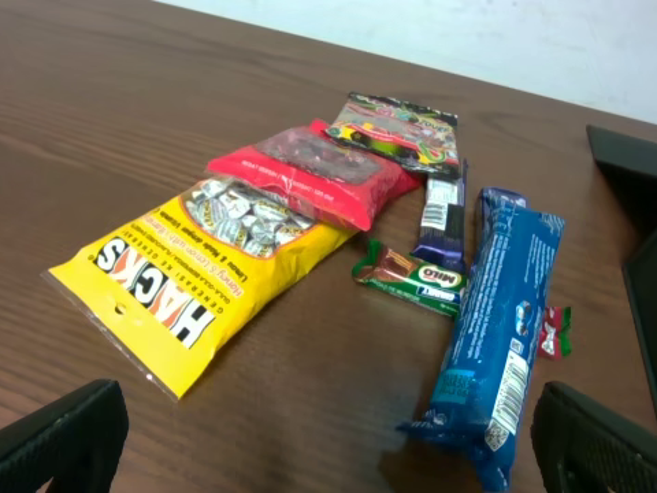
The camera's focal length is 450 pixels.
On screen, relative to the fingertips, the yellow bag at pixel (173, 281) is higher.
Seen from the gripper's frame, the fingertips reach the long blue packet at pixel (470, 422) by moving 6.5 cm to the right, 8.6 cm down and 7.3 cm forward.
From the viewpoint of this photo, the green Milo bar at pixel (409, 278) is 28.4 cm away.
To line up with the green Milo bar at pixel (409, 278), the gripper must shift right.
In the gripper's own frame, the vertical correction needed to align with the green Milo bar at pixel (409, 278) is 7.1 cm down.
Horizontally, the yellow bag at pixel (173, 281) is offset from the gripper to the left.
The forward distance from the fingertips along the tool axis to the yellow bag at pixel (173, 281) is 14.2 cm.
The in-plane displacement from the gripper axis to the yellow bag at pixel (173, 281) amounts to 8.5 cm to the left and 5.4 cm down.
